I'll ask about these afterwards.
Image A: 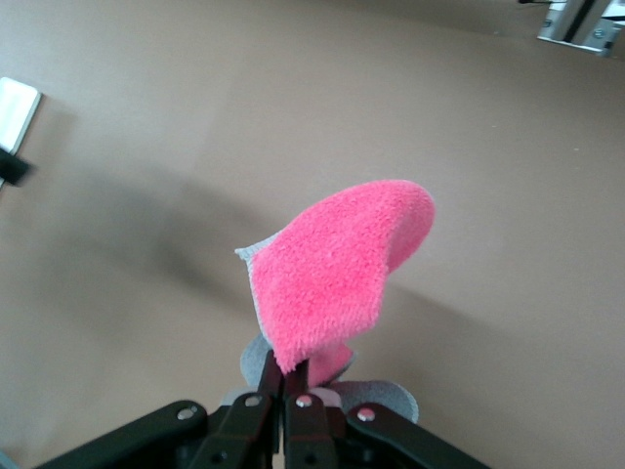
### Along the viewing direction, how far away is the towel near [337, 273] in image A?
154 mm.

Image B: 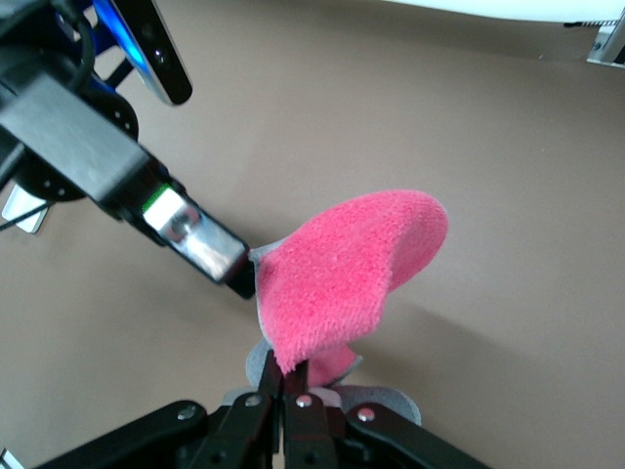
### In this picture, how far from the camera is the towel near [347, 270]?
155 mm.

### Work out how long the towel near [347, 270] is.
89 mm.

